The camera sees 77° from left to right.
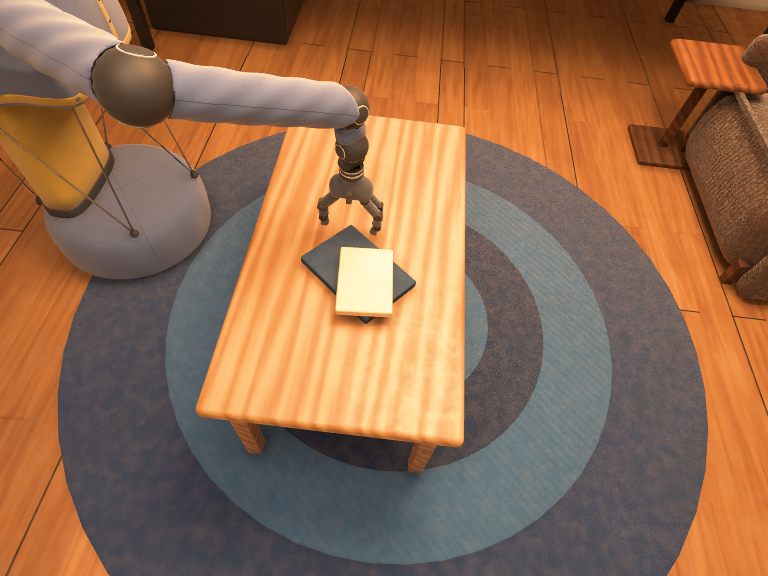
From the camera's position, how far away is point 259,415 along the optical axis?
1.06 metres

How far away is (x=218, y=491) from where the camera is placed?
138.0 centimetres

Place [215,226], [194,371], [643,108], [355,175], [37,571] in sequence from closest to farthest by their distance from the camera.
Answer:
[355,175], [37,571], [194,371], [215,226], [643,108]

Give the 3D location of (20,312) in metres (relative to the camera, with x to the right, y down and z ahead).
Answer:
(-1.244, 0.084, 1.656)

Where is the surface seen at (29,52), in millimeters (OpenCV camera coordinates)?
(-577, -383, 787)

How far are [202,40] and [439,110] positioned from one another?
1364 mm

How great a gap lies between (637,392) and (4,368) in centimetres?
207.3

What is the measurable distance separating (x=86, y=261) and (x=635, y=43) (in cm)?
316.5

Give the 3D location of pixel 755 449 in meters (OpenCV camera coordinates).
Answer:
(1.198, 0.521, 1.561)

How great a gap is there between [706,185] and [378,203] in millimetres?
1585

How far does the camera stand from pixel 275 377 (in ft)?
3.65

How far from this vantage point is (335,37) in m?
2.75

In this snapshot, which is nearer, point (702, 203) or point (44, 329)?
point (44, 329)

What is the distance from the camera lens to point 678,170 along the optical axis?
230.2 centimetres

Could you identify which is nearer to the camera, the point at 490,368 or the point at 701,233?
the point at 490,368

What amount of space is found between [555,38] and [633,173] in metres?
1.16

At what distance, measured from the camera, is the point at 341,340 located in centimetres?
117.6

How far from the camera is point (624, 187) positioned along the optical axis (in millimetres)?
2211

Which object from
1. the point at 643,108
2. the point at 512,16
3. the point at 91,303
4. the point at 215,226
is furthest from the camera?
the point at 512,16

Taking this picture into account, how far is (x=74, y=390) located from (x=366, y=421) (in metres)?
1.03

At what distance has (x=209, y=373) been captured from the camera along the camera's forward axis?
1108 millimetres

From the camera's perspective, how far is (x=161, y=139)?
218.1 cm

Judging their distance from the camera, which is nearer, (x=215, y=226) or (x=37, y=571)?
(x=37, y=571)
